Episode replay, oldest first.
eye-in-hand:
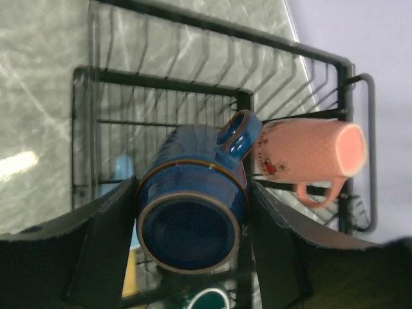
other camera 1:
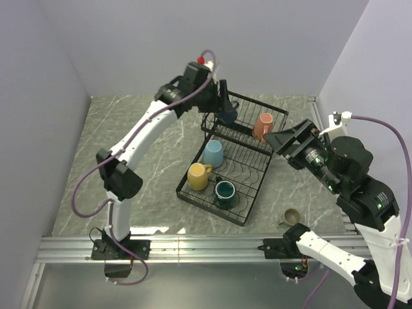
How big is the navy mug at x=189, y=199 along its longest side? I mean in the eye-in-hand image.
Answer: 0.084 m
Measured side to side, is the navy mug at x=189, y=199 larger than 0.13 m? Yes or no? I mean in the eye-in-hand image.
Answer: no
